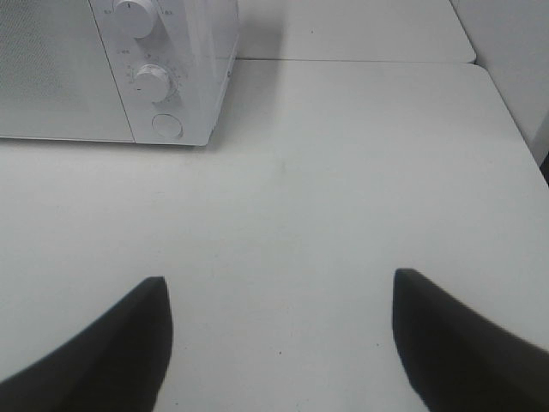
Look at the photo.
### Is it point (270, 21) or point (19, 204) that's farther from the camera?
point (270, 21)

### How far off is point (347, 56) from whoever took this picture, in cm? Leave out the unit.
74.1

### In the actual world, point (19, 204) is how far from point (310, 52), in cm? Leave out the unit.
50.5

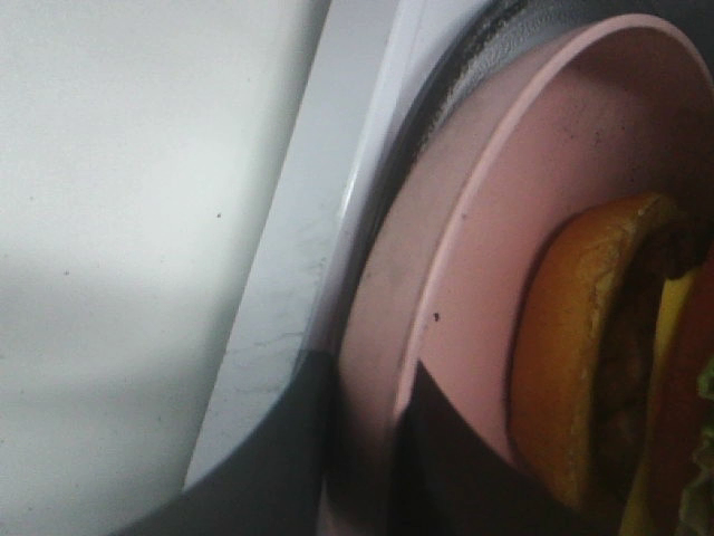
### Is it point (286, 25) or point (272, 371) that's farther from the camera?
point (286, 25)

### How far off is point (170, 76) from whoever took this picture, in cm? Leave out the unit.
14.6

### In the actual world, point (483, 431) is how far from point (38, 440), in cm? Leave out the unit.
12.3

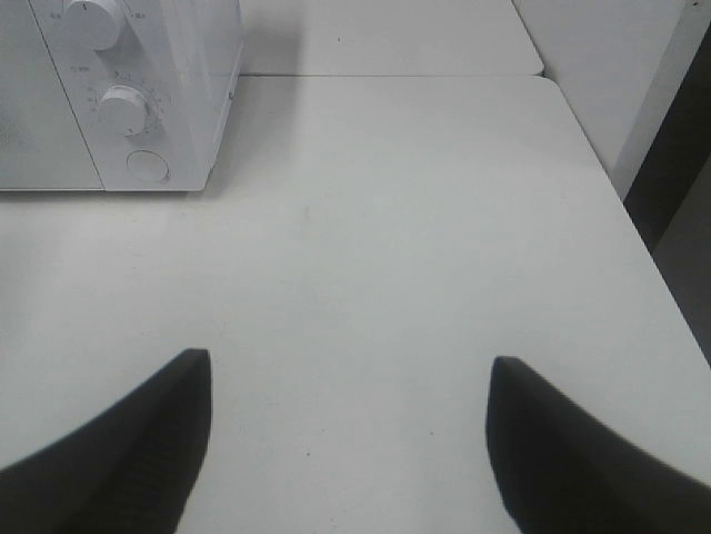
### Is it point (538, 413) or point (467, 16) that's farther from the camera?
point (467, 16)

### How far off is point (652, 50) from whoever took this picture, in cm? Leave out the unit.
49.6

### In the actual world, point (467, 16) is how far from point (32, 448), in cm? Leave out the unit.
75.8

